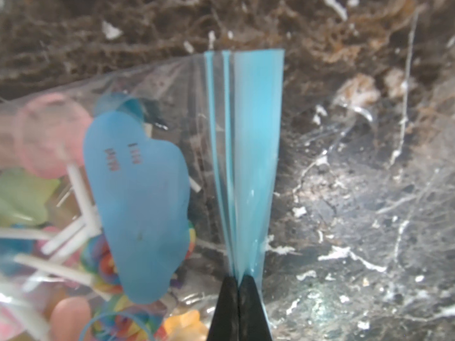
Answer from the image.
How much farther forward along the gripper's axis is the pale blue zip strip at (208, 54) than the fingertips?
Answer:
About 1.5 centimeters.
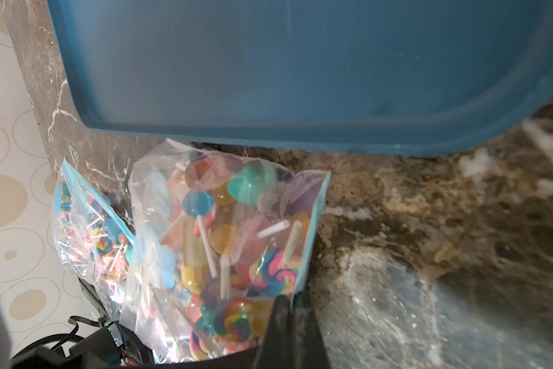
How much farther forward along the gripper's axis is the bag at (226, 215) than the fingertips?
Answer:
About 4.0 centimeters.
